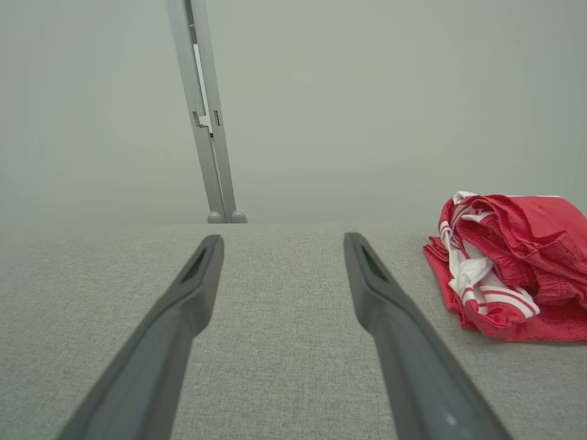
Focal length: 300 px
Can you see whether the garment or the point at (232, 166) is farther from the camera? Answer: point at (232, 166)
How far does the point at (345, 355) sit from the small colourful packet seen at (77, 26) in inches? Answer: Can't see any small colourful packet
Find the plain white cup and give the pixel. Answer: Not in this picture
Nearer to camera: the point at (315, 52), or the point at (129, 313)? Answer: point at (129, 313)
